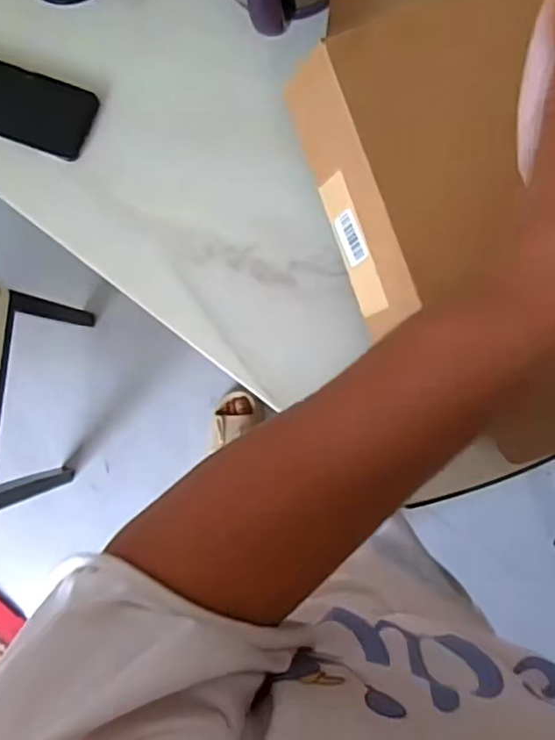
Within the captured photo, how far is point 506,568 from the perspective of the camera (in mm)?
1398

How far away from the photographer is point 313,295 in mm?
639

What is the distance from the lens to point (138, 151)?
2.162ft

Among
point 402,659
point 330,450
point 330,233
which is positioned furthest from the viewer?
point 330,233

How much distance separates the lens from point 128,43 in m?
0.66

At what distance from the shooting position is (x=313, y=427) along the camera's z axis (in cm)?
26.1

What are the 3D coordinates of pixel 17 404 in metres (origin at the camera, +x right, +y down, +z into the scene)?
(-0.613, 0.074, 1.456)

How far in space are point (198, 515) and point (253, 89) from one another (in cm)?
51.1

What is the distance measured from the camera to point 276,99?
63.8 cm

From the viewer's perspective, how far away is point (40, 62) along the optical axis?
0.66m

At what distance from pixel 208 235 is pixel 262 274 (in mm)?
74

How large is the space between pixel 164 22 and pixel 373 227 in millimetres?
336

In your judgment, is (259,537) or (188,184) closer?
(259,537)

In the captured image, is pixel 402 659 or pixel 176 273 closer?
pixel 402 659

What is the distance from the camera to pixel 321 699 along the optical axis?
10.62 inches

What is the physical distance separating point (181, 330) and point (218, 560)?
39.8cm

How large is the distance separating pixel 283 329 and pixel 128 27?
0.38 meters

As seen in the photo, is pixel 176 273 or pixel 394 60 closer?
pixel 394 60

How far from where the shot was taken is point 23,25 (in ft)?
2.22

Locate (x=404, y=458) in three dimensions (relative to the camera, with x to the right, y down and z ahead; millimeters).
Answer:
(51, 34, 257)

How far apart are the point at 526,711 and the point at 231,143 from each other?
55.6 centimetres

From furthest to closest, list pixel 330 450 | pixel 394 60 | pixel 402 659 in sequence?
pixel 394 60 → pixel 402 659 → pixel 330 450

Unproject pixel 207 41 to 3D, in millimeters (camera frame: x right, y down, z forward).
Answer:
(-76, -353, 646)
